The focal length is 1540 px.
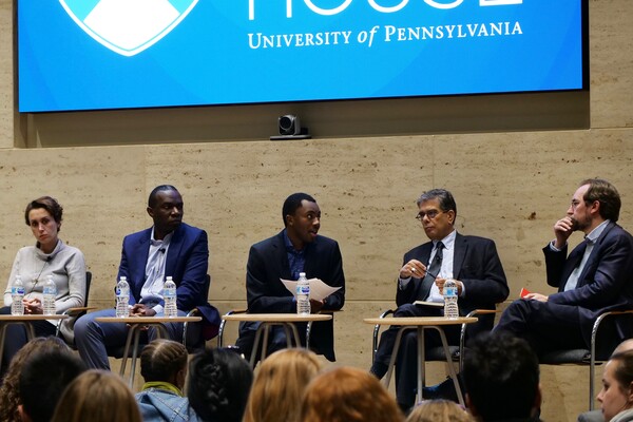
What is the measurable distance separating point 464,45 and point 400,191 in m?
1.08

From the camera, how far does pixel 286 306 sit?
30.3 ft

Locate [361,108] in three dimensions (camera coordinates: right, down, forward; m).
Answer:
(0.32, -0.73, 10.86)

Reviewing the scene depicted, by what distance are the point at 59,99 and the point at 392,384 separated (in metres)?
3.33

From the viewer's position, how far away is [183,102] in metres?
11.2

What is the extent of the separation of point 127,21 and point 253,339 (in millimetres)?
3170

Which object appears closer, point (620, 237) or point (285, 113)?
point (620, 237)

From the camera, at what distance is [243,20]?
11088 millimetres

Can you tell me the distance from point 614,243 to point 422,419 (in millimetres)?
5064

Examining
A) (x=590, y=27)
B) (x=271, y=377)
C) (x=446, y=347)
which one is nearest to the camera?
(x=271, y=377)

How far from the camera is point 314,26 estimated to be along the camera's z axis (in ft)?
35.7

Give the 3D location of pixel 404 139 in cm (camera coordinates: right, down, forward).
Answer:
(60, -49, 1054)

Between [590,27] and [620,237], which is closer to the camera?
[620,237]

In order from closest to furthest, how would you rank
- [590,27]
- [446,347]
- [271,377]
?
[271,377] < [446,347] < [590,27]

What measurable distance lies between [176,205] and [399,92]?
1755mm

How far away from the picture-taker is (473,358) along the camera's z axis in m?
3.89

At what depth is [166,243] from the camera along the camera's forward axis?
10.1 metres

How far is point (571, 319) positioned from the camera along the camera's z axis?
8279 mm

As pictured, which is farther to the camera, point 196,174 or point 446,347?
point 196,174

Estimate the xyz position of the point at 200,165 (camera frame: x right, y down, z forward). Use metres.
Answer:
(-0.83, -0.33, 11.08)

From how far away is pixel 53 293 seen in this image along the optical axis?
973 centimetres

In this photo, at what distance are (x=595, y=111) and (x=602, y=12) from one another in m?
0.65

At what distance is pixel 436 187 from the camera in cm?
1046
